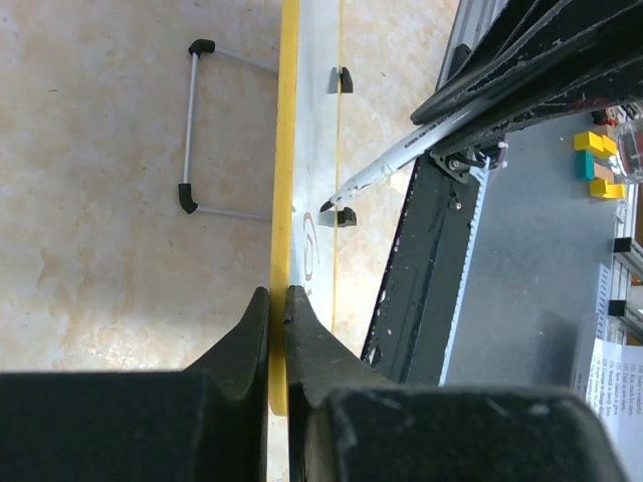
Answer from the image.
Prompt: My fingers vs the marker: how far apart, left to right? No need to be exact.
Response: Right 0.06 meters.

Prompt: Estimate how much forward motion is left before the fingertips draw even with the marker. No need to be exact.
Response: Around 0.07 meters.

